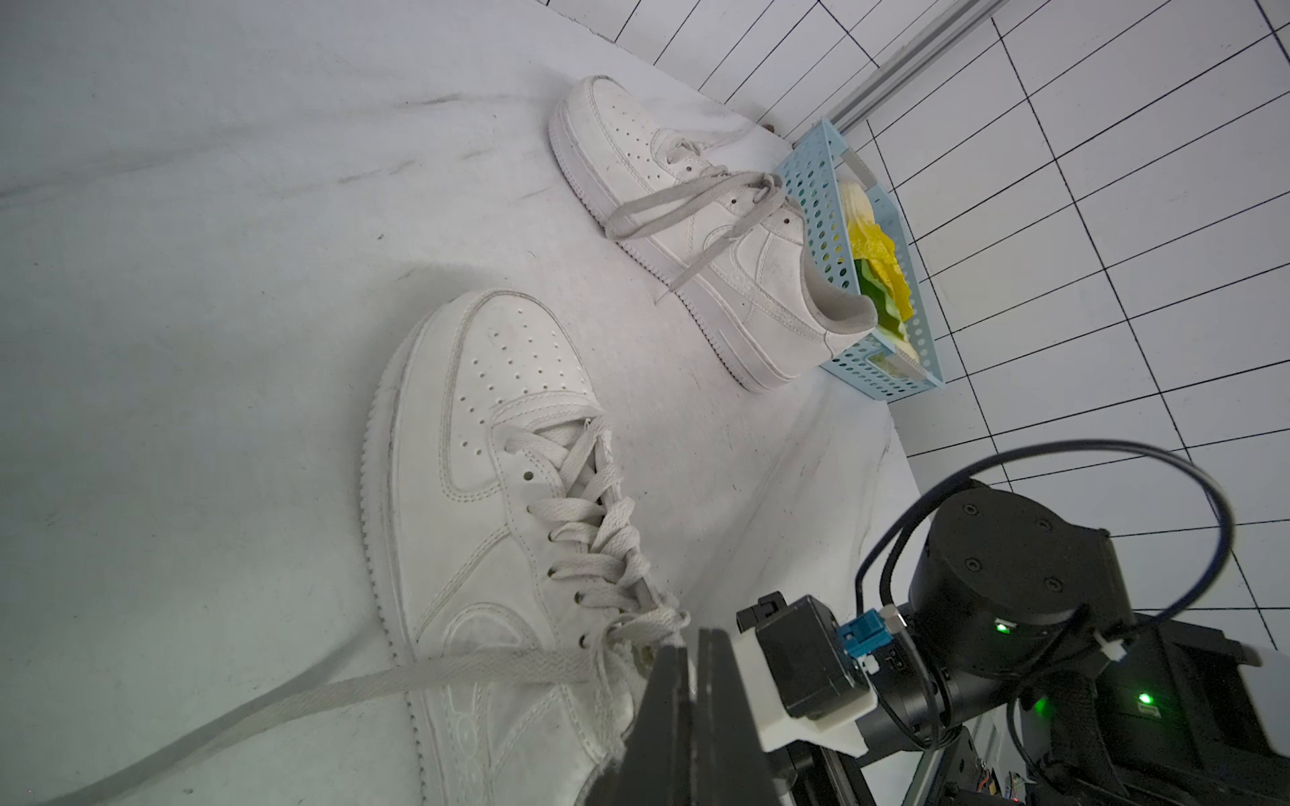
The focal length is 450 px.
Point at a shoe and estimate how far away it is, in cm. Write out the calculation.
Location: (709, 225)
Endpoints: (581, 82), (831, 358)
Size in the image = √((831 - 581)² + (358 - 82)²) = 372 px
Physical size ≈ 26.2 cm
Distance from the camera = focal length · physical size / size in the image = 450 · 26.2 / 372 = 31.7 cm
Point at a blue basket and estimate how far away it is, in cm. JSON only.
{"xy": [875, 367], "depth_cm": 49.6}
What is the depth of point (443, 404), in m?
0.183
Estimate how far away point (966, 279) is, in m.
0.592
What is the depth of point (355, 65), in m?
0.247
